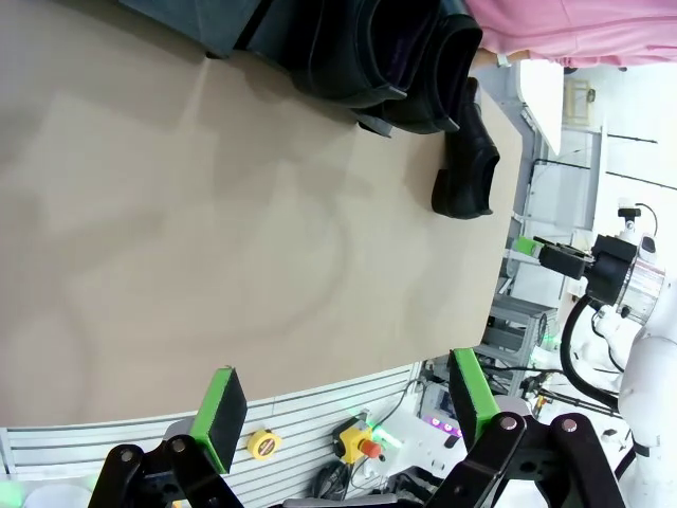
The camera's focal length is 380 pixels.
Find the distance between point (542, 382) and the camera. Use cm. 249.3
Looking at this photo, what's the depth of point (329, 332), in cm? 53.8
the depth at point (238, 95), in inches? 14.0
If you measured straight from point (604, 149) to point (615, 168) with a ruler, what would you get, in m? 0.257
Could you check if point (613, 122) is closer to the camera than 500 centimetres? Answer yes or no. yes
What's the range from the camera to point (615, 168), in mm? 3148
